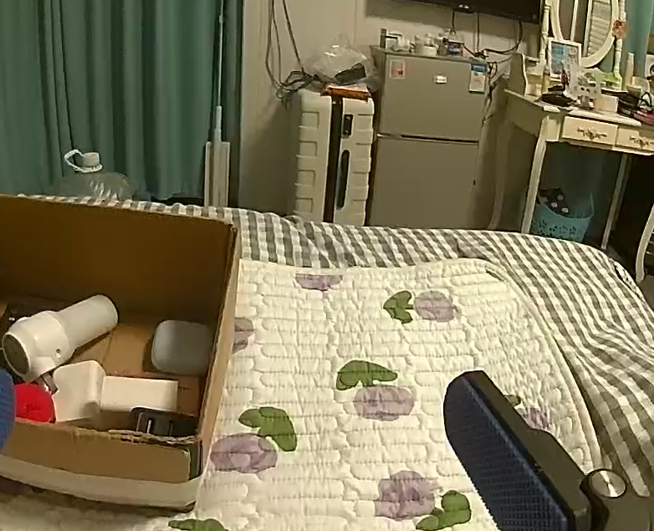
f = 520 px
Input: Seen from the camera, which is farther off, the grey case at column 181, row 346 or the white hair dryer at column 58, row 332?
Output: the grey case
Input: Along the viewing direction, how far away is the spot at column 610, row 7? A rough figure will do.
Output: 188 cm
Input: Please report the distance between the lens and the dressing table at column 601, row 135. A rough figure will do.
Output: 177 cm
